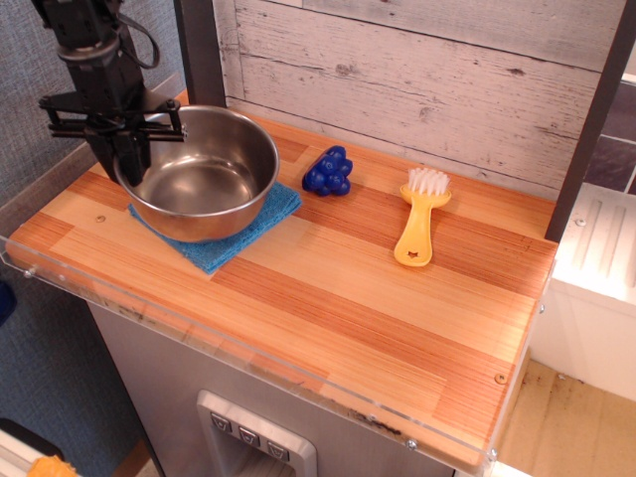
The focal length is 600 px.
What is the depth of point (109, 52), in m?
0.386
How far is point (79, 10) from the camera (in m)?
0.367
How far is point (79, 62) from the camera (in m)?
0.381
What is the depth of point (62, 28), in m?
0.374
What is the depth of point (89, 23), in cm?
37.3
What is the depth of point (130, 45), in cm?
42.2
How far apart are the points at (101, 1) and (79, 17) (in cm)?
1.7
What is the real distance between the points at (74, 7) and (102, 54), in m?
0.031
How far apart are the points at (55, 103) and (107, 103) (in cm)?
4.6
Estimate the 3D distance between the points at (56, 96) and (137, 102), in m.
0.065
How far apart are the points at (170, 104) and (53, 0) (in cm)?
9.3
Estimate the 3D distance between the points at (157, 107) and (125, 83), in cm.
2.9
